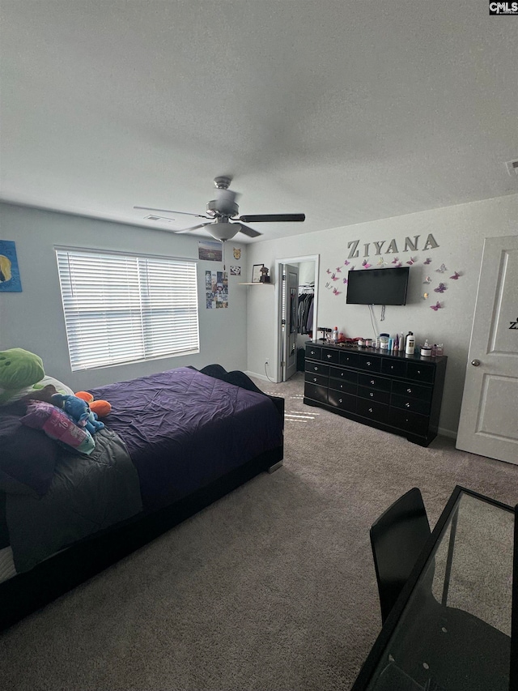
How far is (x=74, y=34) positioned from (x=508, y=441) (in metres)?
3.92

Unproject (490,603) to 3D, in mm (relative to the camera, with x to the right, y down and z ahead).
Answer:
(1087, 1211, 1279)

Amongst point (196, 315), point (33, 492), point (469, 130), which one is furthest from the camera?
point (196, 315)

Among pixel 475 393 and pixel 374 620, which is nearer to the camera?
pixel 374 620

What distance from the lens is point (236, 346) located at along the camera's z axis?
202 inches

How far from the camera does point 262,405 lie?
7.67 ft

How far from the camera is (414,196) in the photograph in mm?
2574

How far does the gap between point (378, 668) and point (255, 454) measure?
5.18ft

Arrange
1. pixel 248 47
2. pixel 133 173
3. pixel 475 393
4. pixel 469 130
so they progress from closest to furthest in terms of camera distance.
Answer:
pixel 248 47 → pixel 469 130 → pixel 133 173 → pixel 475 393

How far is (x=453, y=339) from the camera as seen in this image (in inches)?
116

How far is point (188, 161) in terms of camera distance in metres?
1.92

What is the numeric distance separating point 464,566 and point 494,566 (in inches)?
6.9

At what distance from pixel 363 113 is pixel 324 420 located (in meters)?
2.95

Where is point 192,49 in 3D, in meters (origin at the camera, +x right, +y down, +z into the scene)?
(-0.26, -1.16, 1.07)

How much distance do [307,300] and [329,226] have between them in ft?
4.73

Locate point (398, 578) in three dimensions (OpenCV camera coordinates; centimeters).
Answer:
(49, 81, 95)

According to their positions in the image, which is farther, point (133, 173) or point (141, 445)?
point (133, 173)

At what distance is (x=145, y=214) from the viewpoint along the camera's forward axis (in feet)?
10.2

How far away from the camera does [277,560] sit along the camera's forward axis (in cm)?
162

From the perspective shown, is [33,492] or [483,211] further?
[483,211]

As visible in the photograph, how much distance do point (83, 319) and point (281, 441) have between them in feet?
9.33

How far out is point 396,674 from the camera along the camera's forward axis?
723mm

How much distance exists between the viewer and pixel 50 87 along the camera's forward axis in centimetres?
125
